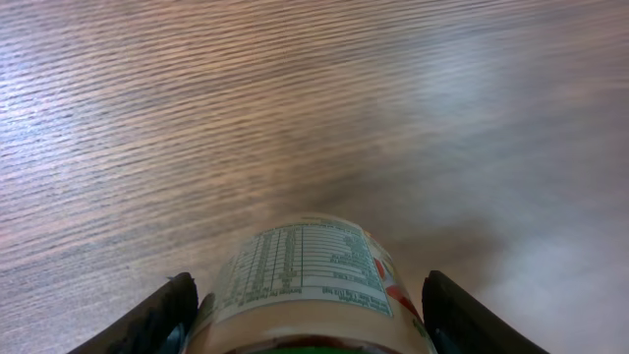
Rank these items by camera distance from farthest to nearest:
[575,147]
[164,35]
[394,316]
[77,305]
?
[575,147] > [77,305] > [164,35] > [394,316]

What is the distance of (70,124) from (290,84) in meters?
0.097

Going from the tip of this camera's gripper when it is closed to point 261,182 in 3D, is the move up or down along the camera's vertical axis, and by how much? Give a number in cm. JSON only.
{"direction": "up", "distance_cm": 3.1}

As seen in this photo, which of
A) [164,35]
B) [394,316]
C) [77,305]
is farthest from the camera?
[77,305]

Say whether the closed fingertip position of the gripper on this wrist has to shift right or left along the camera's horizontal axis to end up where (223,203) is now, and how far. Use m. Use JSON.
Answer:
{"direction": "left", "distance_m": 0.045}

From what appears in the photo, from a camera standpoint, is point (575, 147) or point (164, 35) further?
point (575, 147)

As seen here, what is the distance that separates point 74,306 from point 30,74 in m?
0.109

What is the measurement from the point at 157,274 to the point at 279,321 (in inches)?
4.92

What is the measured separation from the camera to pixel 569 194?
0.213 meters

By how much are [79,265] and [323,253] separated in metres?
0.137

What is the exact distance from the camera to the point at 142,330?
0.206 feet

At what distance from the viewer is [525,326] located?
0.241 m

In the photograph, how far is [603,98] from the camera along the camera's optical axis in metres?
0.198

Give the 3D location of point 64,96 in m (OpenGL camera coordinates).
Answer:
(-0.105, 0.034, -0.132)

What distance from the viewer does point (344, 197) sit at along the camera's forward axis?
0.174 meters

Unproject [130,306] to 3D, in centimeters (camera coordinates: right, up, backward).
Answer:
(-9.5, -6.6, -16.3)

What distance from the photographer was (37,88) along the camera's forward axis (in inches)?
5.09

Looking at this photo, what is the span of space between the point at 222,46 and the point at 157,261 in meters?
0.109

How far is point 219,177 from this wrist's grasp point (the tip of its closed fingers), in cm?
8.3

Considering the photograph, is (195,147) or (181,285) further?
(195,147)

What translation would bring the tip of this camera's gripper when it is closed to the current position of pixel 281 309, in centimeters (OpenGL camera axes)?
(-0.6, 0.7, 3.0)

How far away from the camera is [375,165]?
0.570 ft

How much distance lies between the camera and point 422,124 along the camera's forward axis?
173 mm

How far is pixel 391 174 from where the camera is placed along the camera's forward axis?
0.177m

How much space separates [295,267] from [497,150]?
0.541 ft

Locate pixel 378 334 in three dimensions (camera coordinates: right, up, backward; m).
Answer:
(0.013, -0.031, -0.064)

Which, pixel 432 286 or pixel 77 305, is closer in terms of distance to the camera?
pixel 432 286
